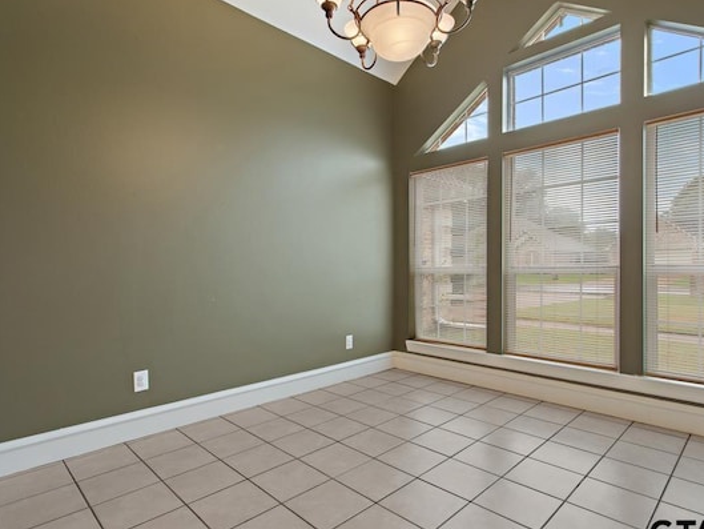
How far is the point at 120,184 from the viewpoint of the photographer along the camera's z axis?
2519 millimetres

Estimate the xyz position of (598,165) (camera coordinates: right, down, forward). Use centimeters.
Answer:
(182, -73, 293)

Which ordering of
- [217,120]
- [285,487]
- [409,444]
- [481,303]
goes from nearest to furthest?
[285,487] → [409,444] → [217,120] → [481,303]

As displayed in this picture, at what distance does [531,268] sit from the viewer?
10.8 feet

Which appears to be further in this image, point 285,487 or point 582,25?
point 582,25

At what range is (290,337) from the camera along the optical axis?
3.41 meters

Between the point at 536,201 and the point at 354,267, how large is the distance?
5.61ft

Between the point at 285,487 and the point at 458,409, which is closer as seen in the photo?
the point at 285,487

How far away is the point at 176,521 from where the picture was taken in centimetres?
177

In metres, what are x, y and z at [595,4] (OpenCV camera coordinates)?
(1.80, -1.91, 2.92)

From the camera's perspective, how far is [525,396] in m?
3.32

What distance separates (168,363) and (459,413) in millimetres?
2096

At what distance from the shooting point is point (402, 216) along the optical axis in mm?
4258

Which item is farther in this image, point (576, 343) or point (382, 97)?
point (382, 97)

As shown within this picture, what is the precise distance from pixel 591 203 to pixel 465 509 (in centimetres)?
232

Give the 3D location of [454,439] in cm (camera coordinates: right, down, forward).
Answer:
(65, 110, 255)

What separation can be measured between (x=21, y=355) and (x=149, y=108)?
1.64 metres

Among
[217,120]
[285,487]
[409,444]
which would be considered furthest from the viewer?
[217,120]

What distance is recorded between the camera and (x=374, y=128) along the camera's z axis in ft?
13.5

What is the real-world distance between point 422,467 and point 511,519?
55cm

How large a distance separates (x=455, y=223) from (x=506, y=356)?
128 cm

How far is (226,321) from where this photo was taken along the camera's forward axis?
3006mm

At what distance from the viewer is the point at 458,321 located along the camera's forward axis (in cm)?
383
